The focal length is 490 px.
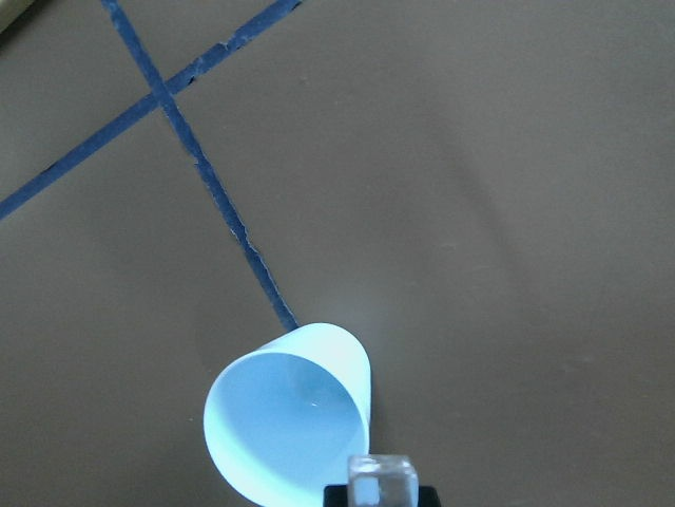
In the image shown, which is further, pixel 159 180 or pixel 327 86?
pixel 159 180

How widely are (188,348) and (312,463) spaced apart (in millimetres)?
118

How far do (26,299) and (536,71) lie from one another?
1.165 ft

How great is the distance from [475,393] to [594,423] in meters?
0.07

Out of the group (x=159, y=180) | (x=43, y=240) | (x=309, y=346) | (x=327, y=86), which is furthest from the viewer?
(x=43, y=240)

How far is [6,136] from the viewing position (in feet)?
1.06

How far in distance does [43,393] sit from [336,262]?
0.24 metres

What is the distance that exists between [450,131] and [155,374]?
0.797 feet

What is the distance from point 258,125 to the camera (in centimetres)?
28.8

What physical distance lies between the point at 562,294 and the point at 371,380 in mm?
119

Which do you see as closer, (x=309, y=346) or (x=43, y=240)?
(x=309, y=346)

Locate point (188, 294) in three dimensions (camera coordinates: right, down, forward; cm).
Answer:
(-9.7, 2.7, 31.3)

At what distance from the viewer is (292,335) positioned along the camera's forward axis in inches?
10.17

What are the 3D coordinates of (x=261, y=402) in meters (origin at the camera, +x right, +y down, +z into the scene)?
(-0.042, 0.082, 0.264)

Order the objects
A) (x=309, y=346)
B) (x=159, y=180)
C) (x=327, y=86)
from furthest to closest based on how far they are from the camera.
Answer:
(x=159, y=180) > (x=327, y=86) > (x=309, y=346)

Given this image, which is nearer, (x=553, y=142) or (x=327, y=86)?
(x=553, y=142)

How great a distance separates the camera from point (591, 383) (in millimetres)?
269

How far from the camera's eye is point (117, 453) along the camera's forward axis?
0.34m

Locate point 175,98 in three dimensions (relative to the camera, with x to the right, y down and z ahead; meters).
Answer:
(-0.099, -0.093, 0.297)

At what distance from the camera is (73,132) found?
0.31 m

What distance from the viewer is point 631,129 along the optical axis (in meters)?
0.25

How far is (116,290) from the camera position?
0.32 metres

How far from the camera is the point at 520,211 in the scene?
0.869ft
